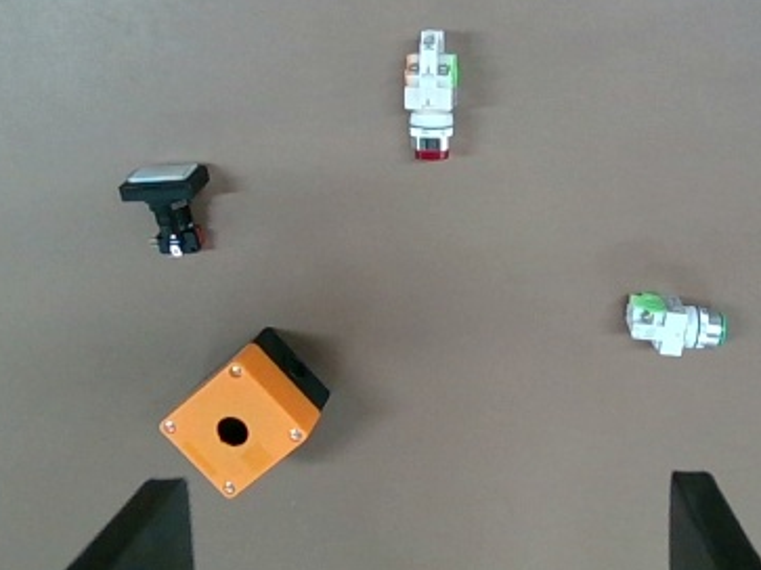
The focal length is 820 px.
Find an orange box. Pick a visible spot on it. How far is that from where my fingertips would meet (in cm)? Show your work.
Where the fingertips would meet: pixel (435, 494), depth ≈ 16.4 cm
Orange box: pixel (254, 413), depth ≈ 53.9 cm
Forward = object depth - fingertip depth = 53.9 - 16.4 = 37.5 cm
Right of the fingertips ≈ -14.4 cm
Down from the fingertips ≈ 8.8 cm
Straight-line distance = √(forward² + right² + down²) = √(37.5² + (-14.4)² + 8.8²) = 41.1 cm
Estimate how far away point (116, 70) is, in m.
0.558
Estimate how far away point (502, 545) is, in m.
0.616
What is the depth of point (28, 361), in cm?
60.9
